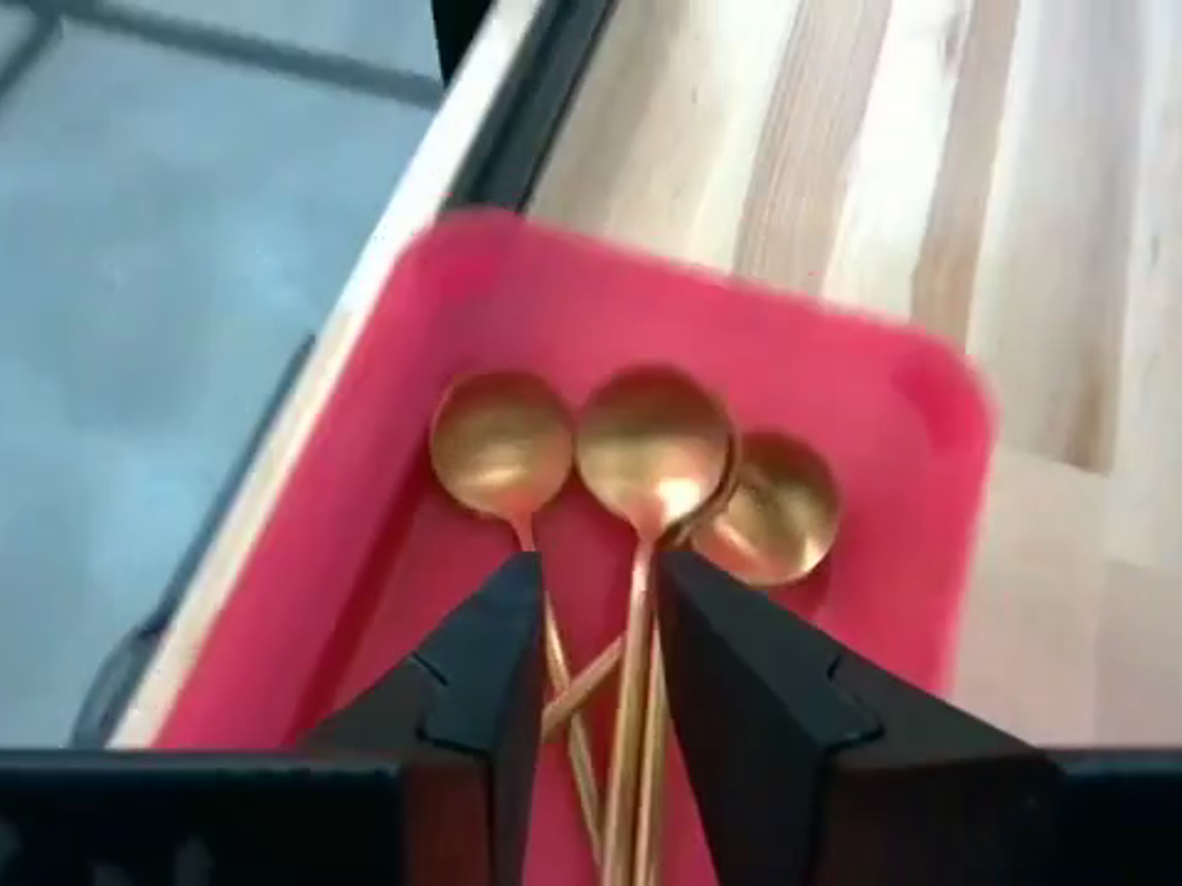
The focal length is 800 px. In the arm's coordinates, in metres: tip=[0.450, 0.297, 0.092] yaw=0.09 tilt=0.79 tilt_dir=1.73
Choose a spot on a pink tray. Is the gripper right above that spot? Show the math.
Pink tray: at (513, 296)
Going straight down, the gripper lands at: (607, 686)
Offset right in the picture ~ -0.021 m
Offset up in the picture ~ 0.091 m
Picture right, in the arm's axes = (cos(yaw), sin(yaw)) = (cos(0.09), sin(0.09)) = (0.996, 0.090)
Picture up, in the arm's axes = (-sin(yaw), cos(yaw)) = (-0.090, 0.996)
Move = offset right * picture right + offset up * picture up = -0.021 * (0.996, 0.090) + 0.091 * (-0.090, 0.996) = (-0.029, 0.089) m
Target = tip + move = (0.450, 0.297) + (-0.029, 0.089) = (0.421, 0.386) m
Length of the move = sqrt((-0.029)**2 + 0.089**2) = 0.094 m
Lined up (within 0.02 m)? 0.094 >= 0.02, so no
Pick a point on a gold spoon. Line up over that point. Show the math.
Gold spoon: at (501, 446)
Going straight down, the gripper lands at: (607, 686)
Offset right in the picture ~ -0.024 m
Offset up in the picture ~ 0.056 m
Picture right, in the arm's axes = (cos(yaw), sin(yaw)) = (cos(0.09), sin(0.09)) = (0.996, 0.090)
Picture up, in the arm's axes = (-sin(yaw), cos(yaw)) = (-0.090, 0.996)
Move = offset right * picture right + offset up * picture up = -0.024 * (0.996, 0.090) + 0.056 * (-0.090, 0.996) = (-0.029, 0.054) m
Target = tip + move = (0.450, 0.297) + (-0.029, 0.054) = (0.421, 0.351) m
Length of the move = sqrt((-0.029)**2 + 0.054**2) = 0.061 m
Already lined up (within 0.02 m)? 0.061 >= 0.02, so no
